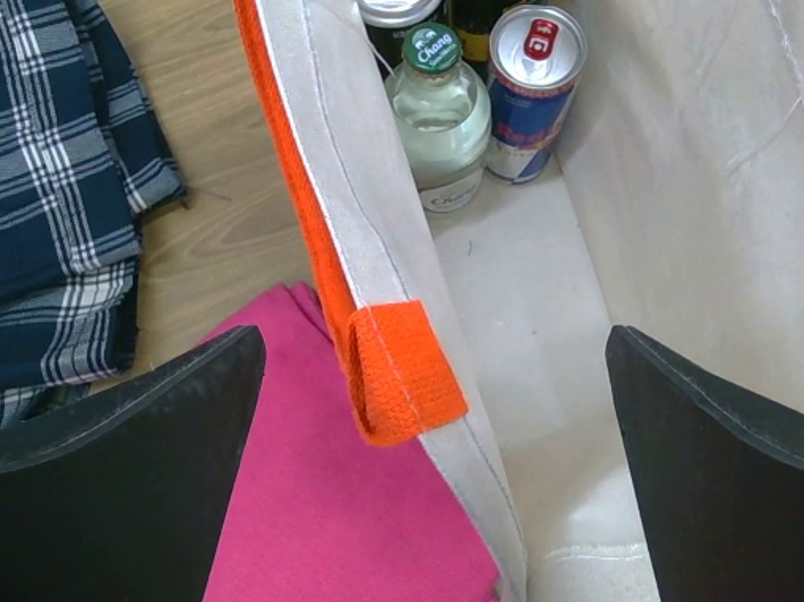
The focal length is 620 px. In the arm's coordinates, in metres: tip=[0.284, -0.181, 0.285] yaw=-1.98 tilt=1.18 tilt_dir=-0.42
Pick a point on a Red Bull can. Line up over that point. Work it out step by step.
Red Bull can: at (533, 63)
Where the gripper would land: (434, 363)
Error right in the picture ≈ 0.047 m
Error up in the picture ≈ 0.170 m
Picture right, in the arm's axes = (cos(yaw), sin(yaw)) = (cos(-1.98), sin(-1.98)) = (-0.398, -0.917)
Picture up, in the arm's axes = (-sin(yaw), cos(yaw)) = (0.917, -0.398)
Move = error right × picture right + error up × picture up = 0.047 × (-0.398, -0.917) + 0.170 × (0.917, -0.398) = (0.137, -0.111) m
New position = tip + move = (0.284, -0.181) + (0.137, -0.111) = (0.421, -0.292) m
Distance to move = √(0.137² + (-0.111)²) = 0.176 m
Lined up already (within 0.02 m)? 0.176 ≥ 0.02, so no
